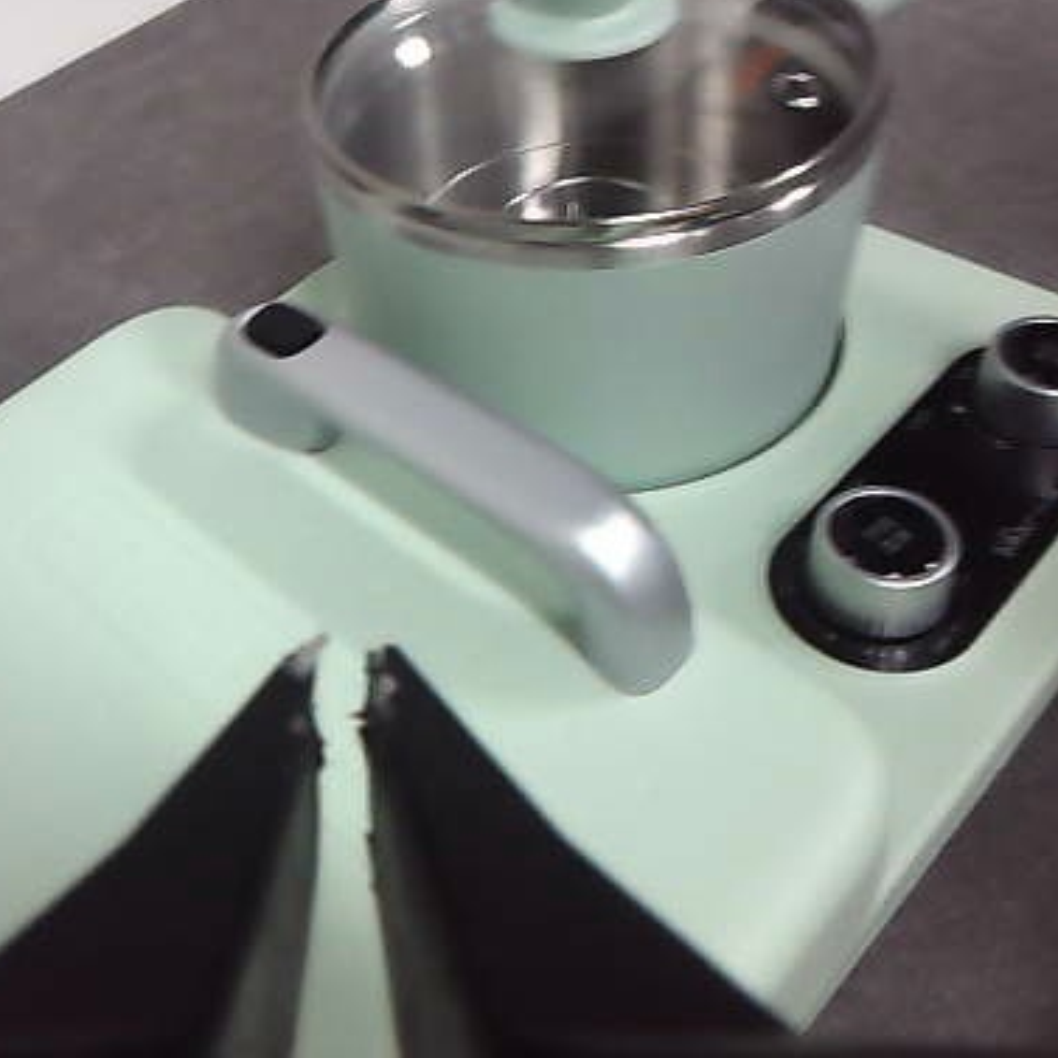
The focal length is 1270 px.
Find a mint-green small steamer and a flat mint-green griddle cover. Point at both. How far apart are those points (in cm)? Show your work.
Mint-green small steamer: pixel (604, 301), depth ≈ 31.3 cm
Flat mint-green griddle cover: pixel (130, 641), depth ≈ 30.9 cm
Offset across the image ≈ 14.2 cm
Depth offset = 31.3 - 30.9 = 0.4 cm
Straight-line distance = sqrt(offset across the image^2 + depth offset^2) = sqrt(14.2^2 + 0.4^2) = 14.2 cm
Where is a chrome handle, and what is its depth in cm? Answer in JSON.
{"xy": [464, 484], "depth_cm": 27.8}
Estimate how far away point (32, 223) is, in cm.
60.3
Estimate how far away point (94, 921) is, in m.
0.077
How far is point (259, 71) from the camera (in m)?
0.678
